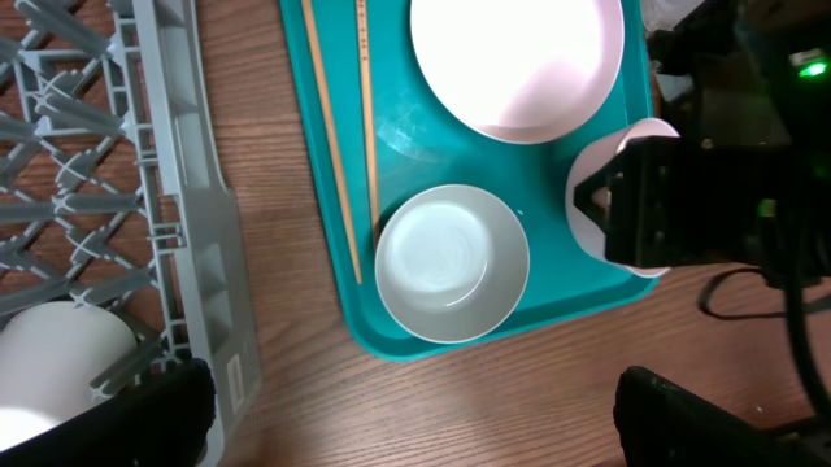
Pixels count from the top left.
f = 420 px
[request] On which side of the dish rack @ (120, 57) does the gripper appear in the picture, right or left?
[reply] right
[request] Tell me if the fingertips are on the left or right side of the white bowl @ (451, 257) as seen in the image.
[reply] left
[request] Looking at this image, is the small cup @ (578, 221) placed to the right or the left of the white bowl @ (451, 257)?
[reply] right
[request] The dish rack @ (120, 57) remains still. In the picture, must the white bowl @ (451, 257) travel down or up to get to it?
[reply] up
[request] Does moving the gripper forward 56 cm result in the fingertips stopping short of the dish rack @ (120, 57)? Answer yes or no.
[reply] no
